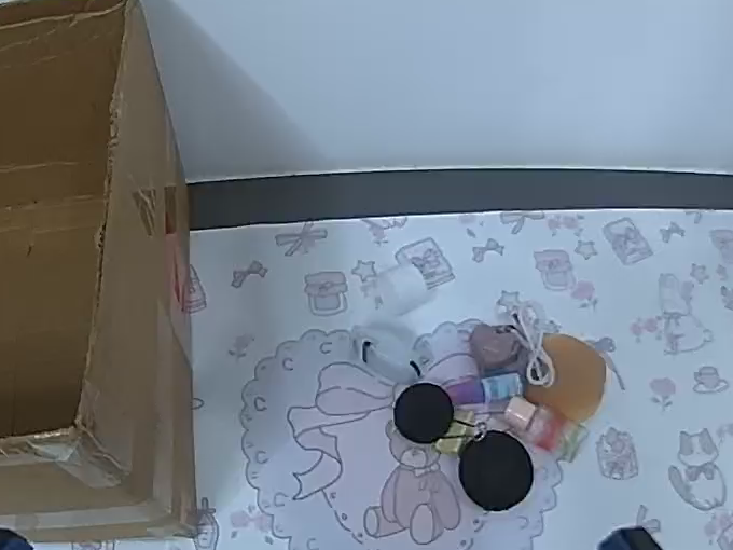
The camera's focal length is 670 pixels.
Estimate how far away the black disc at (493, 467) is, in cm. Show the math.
True span ≈ 5.4 cm
Endpoints: (479, 437), (513, 506)
Span in pixels = √((513 − 479)² + (506 − 437)²) = 77 px
Depth = focal length × true span ÷ span in pixels = 670 × 5.4 ÷ 77 = 47.0 cm
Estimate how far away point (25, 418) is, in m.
0.454
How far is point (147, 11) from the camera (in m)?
0.394
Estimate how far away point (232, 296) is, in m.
0.511
